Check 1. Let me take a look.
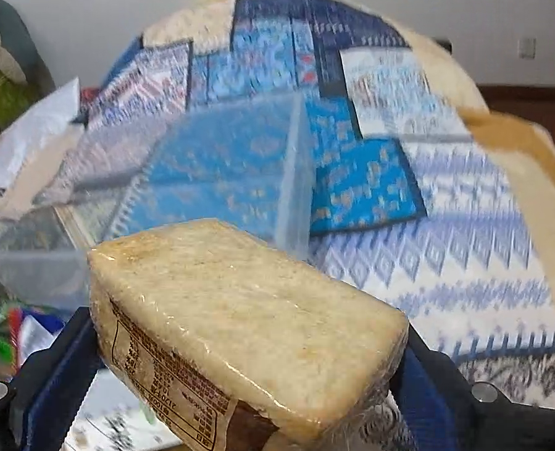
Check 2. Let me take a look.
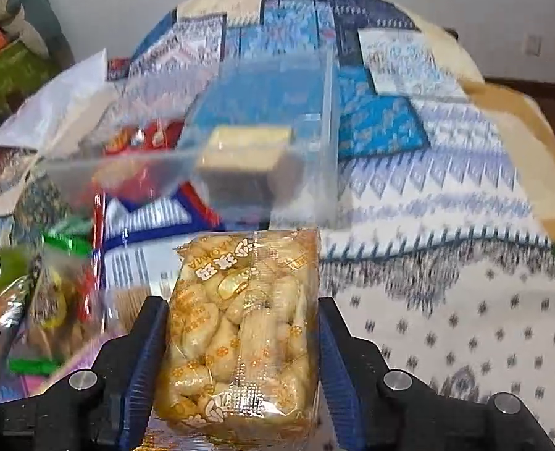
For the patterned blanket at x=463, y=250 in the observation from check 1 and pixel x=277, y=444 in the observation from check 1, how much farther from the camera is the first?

16.6 centimeters

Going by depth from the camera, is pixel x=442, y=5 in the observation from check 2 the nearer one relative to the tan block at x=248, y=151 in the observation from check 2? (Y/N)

N

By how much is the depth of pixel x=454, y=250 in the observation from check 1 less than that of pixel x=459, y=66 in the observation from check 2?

28.3 centimeters

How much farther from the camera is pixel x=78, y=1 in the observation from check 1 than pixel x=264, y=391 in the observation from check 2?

115.5 centimeters

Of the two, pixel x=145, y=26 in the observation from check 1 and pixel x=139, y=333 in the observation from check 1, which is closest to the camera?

pixel x=139, y=333 in the observation from check 1

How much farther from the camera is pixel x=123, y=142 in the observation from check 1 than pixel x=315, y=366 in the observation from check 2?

37.2 centimeters

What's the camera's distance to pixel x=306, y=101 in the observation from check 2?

42.2 centimeters

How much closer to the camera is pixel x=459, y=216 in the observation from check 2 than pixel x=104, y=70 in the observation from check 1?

123.4 centimeters

